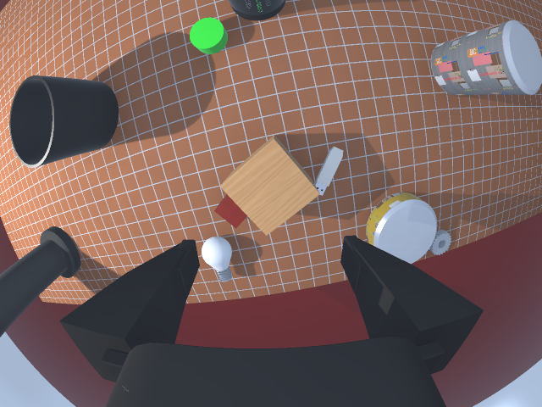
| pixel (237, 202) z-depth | 20.7 cm |
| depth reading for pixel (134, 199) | 27.2 cm |
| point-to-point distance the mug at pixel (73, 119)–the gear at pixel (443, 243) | 45.2 cm |
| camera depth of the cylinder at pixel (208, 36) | 19.2 cm |
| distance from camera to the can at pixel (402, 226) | 23.8 cm |
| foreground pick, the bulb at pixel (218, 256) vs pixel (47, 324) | the bulb at pixel (218, 256) |
